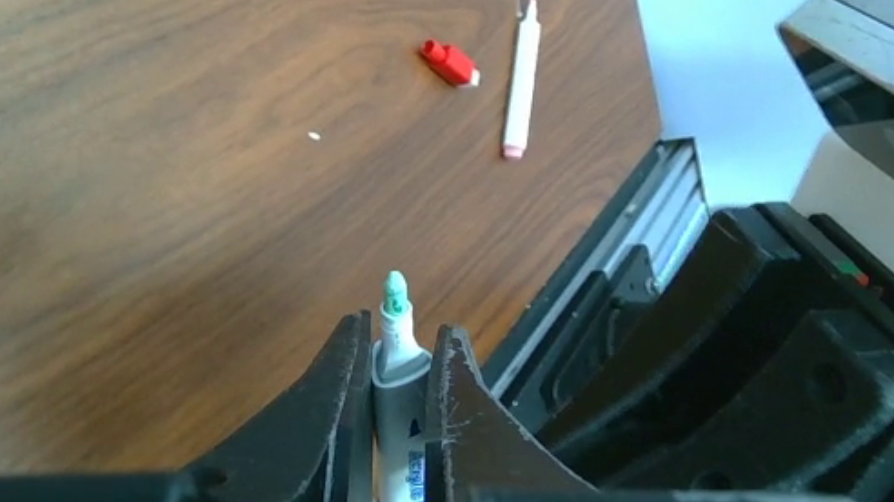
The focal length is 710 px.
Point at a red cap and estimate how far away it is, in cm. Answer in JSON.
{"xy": [446, 59], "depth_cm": 36.9}
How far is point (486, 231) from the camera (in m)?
0.41
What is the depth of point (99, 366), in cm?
22.2
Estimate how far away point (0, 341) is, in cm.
19.9
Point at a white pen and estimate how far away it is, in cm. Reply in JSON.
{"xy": [515, 140], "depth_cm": 43.1}
